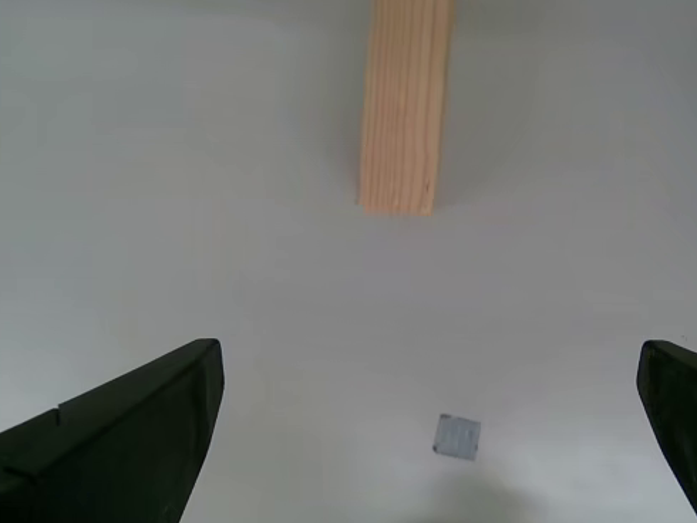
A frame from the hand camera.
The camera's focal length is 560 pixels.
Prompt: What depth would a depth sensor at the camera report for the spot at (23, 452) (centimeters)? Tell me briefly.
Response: Roughly 6.3 centimeters from the viewpoint.

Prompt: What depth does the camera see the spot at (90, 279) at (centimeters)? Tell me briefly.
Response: Somewhere near 34.1 centimeters.

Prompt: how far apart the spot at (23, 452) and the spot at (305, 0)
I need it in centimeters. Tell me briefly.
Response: The distance is about 29.6 centimeters.

